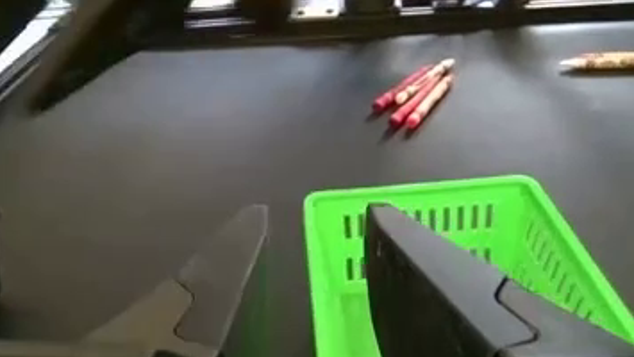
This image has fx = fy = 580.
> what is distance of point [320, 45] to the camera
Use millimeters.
Roughly 596mm
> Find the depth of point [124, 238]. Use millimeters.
Roughly 363mm
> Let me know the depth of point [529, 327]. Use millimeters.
Roughly 65mm
